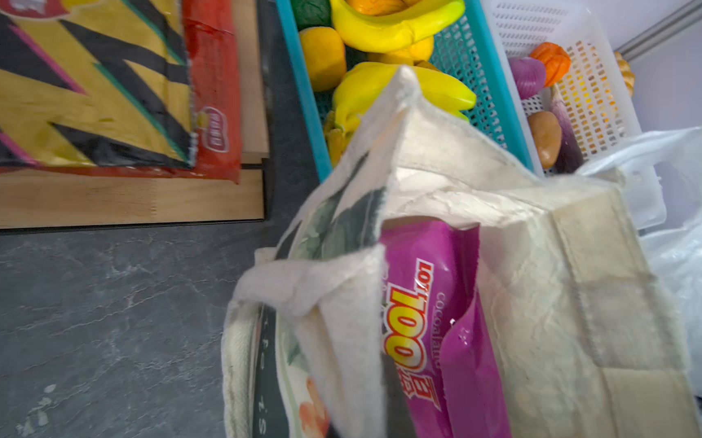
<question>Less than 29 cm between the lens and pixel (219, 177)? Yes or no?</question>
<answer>Yes</answer>
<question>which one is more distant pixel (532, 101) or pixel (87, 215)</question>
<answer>Pixel (532, 101) lies farther out.</answer>
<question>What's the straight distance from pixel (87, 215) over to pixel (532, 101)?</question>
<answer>My estimate is 65.5 cm.</answer>
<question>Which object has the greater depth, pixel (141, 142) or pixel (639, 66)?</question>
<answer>That's pixel (639, 66).</answer>
